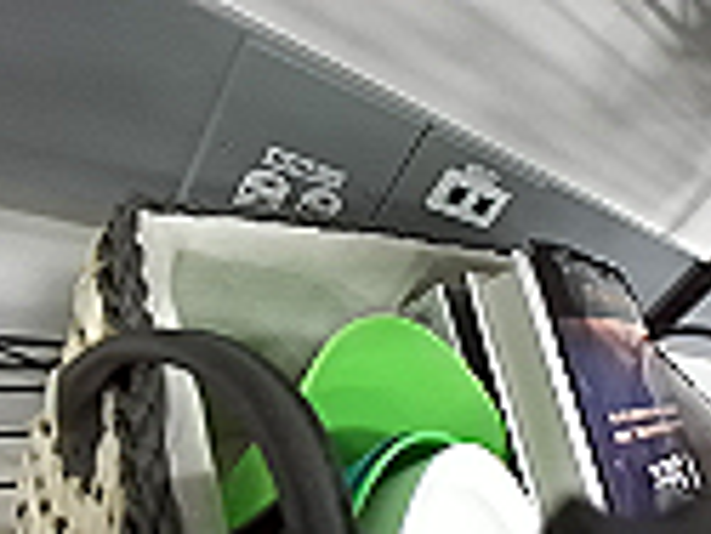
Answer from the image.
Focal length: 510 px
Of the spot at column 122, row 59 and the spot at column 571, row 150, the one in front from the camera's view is the spot at column 122, row 59.
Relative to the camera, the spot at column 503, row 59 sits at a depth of thirty-eight centimetres.
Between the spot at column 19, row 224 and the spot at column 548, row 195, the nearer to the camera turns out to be the spot at column 19, row 224.
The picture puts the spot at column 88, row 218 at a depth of thirty-six centimetres.
